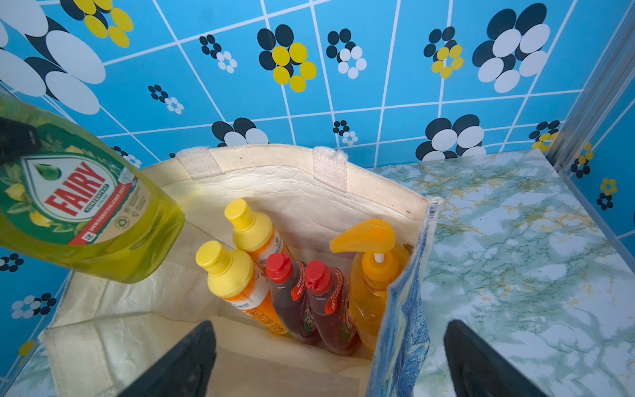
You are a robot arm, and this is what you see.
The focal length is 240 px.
How far are the big orange pump bottle at (372, 270) and the cream shopping bag at (265, 174) from each other?
1: 15.3 centimeters
2: 9.7 centimeters

1

Between the olive-green dish soap bottle at (74, 212) and the spot at pixel (476, 376), what's closest to the camera?
1: the spot at pixel (476, 376)
2: the olive-green dish soap bottle at (74, 212)

1

how far past the big orange pump bottle at (372, 270) is the cream shopping bag at (265, 174), depth-wise
1: 5.5 centimeters
2: 3.9 centimeters

1

Need depth of the spot at pixel (170, 148) from the camera.
1: 36.9 centimeters
2: 63.4 centimeters
3: 21.4 centimeters
4: 109.1 centimeters

2

Please report the distance between the lens and the spot at pixel (472, 252).
1: 15.7 centimeters
2: 30.9 centimeters
3: 43.3 centimeters
4: 22.0 centimeters

3

